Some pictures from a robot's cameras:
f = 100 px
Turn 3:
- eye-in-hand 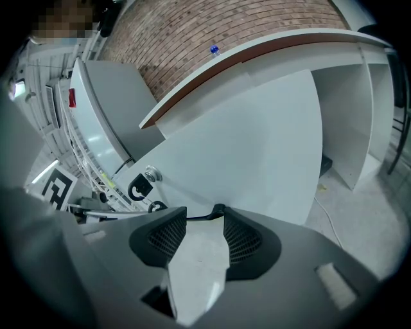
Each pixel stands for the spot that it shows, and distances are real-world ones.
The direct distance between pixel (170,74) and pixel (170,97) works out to 74 centimeters.
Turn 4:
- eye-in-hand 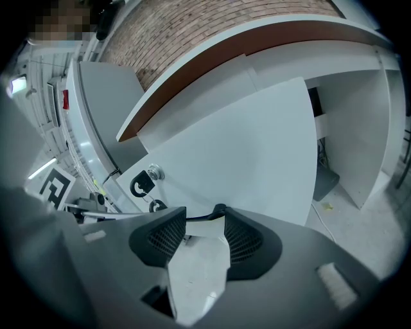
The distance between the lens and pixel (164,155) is 11 centimeters.
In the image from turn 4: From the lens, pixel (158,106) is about 17 centimeters away.
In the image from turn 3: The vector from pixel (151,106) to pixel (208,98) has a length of 68 centimeters.
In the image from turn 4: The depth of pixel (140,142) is 52 centimeters.
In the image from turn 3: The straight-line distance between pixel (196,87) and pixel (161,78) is 77 centimeters.
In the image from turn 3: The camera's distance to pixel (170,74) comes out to 62 centimeters.
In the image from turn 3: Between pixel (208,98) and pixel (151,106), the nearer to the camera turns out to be pixel (208,98).
